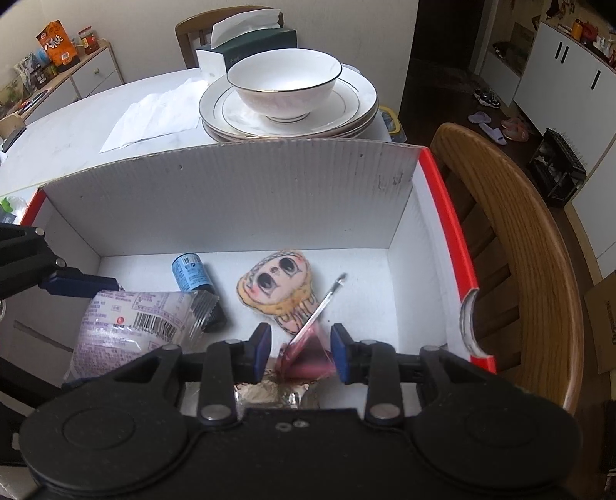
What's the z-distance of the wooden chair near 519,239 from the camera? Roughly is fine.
Maybe 25 centimetres.
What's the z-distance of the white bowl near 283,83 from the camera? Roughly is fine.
Maybe 27 centimetres.
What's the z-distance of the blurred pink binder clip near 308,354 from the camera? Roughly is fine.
Maybe 14 centimetres.
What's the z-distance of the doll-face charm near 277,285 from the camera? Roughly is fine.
Maybe 19 centimetres.
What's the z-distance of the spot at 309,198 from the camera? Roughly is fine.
Maybe 18 centimetres.
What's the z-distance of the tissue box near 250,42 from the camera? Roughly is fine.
Maybe 33 centimetres.
